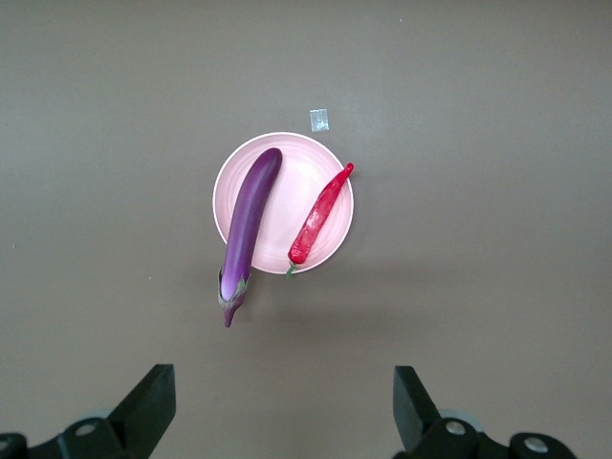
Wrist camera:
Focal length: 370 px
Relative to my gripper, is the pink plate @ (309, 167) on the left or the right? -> right
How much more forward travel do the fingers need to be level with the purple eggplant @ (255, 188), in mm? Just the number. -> 333
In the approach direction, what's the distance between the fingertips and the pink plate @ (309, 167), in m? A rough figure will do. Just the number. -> 0.37
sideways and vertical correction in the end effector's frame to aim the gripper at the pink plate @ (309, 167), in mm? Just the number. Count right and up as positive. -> [10, 123]
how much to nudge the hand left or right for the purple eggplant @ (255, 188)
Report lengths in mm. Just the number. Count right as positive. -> -60
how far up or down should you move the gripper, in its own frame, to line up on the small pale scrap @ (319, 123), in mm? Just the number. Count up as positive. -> 184
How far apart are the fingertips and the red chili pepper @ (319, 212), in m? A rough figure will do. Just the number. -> 0.36
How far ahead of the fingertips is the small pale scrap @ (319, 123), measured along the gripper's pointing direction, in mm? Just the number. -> 371
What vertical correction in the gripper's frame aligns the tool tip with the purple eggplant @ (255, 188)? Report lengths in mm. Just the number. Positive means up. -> 92
